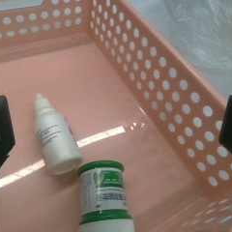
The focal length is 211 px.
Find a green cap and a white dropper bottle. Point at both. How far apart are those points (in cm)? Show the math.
Green cap: at (102, 216), depth ≈ 14.1 cm
White dropper bottle: at (53, 138), depth ≈ 17.6 cm
Offset in the image plane ≈ 6.4 cm
Depth offset = 17.6 − 14.1 = 3.5 cm
Total distance = √(offset in the image plane² + depth offset²) = √(6.4² + 3.5²) = 7.3 cm
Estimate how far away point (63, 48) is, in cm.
28.0
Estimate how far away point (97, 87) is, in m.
0.251
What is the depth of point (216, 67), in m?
0.302
